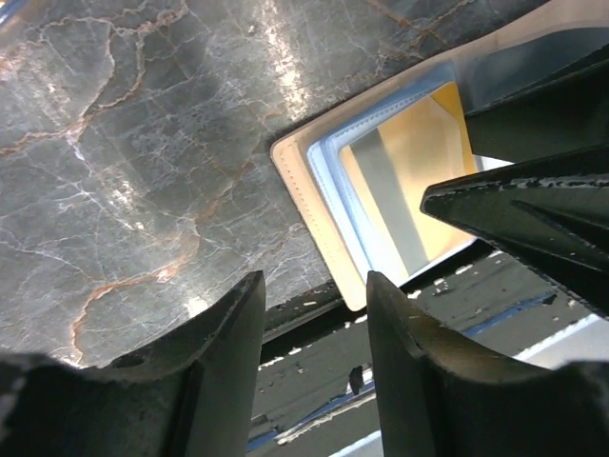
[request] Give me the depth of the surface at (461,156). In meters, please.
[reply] 0.183 m from the camera.
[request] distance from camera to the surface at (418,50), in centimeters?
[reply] The surface at (418,50) sits about 16.2 cm away.
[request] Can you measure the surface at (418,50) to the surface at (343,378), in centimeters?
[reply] I'd say 18.8 cm.
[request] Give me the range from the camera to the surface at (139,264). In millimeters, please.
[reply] I'd estimate 171 mm.
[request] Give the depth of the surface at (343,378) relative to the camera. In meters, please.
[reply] Around 0.252 m.
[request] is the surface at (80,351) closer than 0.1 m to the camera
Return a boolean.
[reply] False
